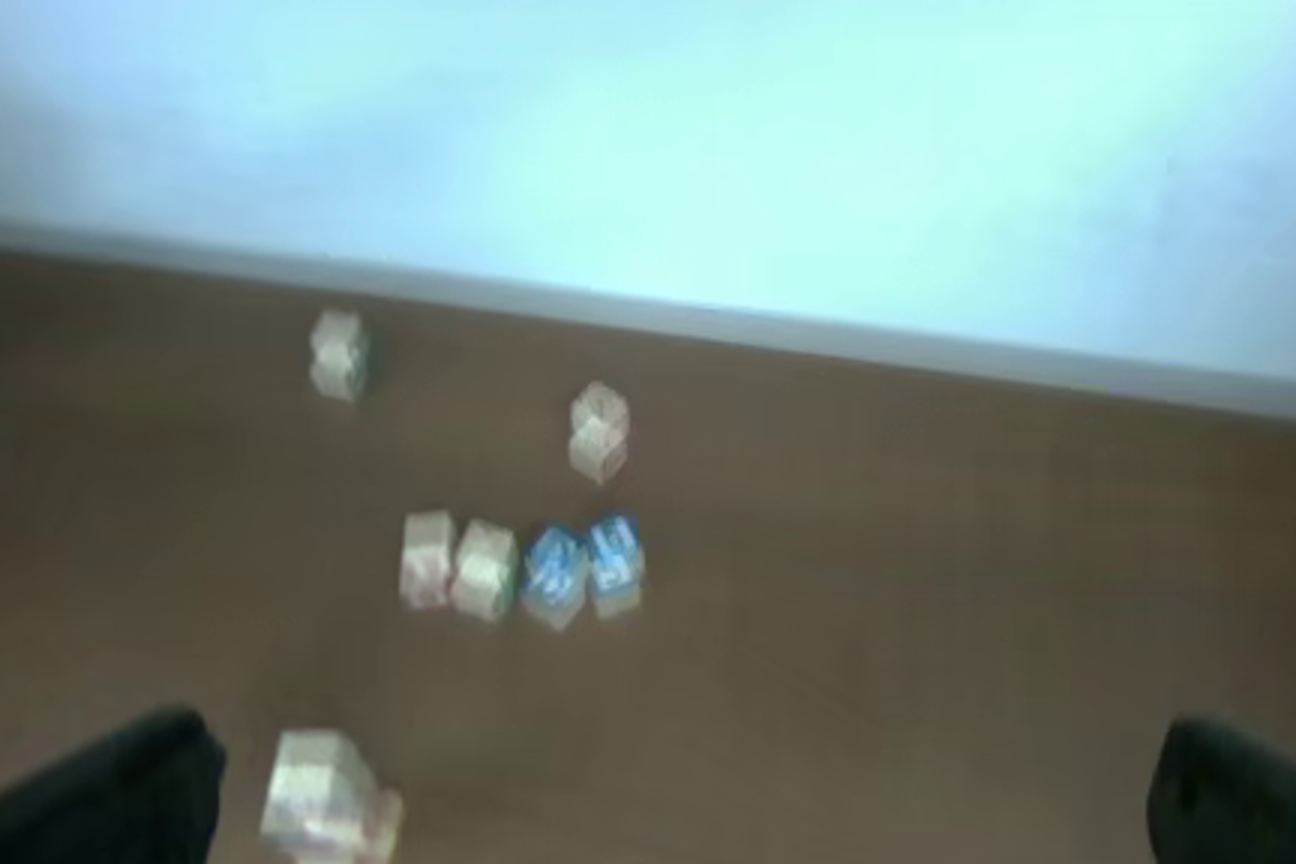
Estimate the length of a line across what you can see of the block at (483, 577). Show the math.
Physical span ≈ 5.8 cm
Endpoints: (478, 615), (492, 526)
Apparent span = √((492 − 478)² + (615 − 526)²) = 90 px
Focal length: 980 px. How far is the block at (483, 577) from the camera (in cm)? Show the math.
Depth = focal length × physical span ÷ apparent span = 980 × 5.8 ÷ 90 = 63.2 cm
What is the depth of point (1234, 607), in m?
0.63
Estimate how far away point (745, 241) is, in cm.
70.2
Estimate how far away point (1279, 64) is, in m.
0.52
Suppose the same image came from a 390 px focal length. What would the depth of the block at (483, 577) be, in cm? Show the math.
Depth = focal length × physical span ÷ apparent span = 390 × 5.8 ÷ 90 = 25.1 cm
